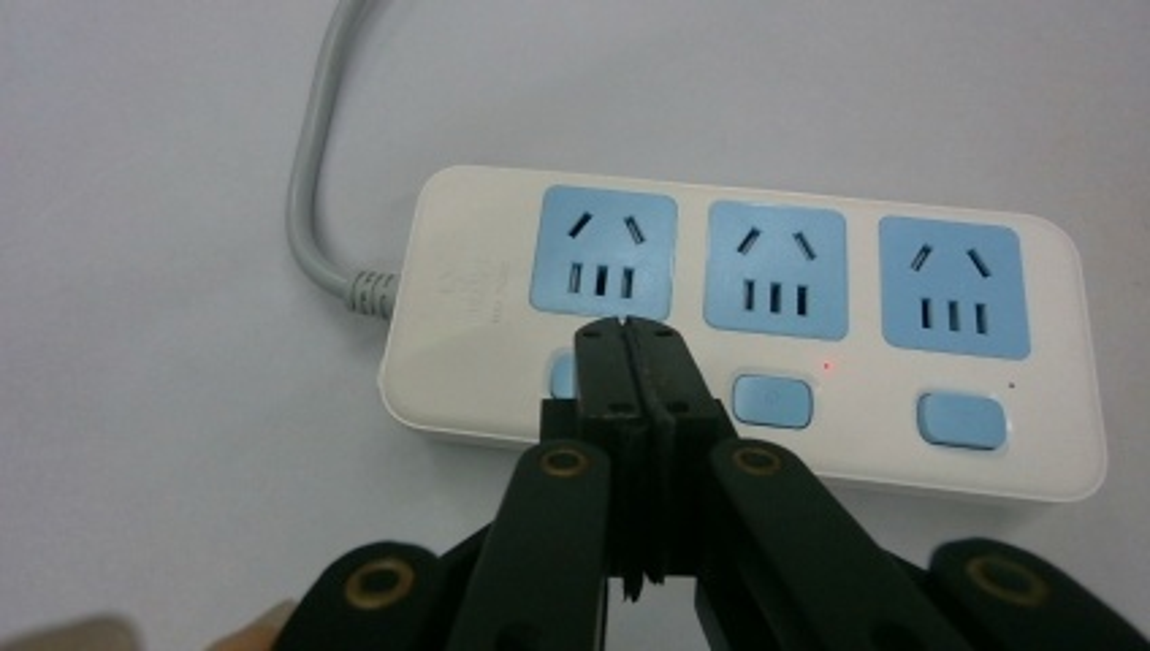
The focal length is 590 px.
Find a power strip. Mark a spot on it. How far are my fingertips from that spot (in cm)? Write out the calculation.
Where the fingertips would meet: at (625, 365), depth: about 11.4 cm
Power strip: at (880, 318), depth: about 14.0 cm
Ahead = object depth - fingertip depth = 14.0 - 11.4 = 2.6 cm
Right of the fingertips: about 6.3 cm
Down from the fingertips: about -0.9 cm
Straight-line distance = sqrt(ahead^2 + right^2 + down^2) = sqrt(2.6^2 + 6.3^2 + (-0.9)^2) = 6.9 cm
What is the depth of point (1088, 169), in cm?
18.4
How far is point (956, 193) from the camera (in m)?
0.182
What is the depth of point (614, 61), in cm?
20.0
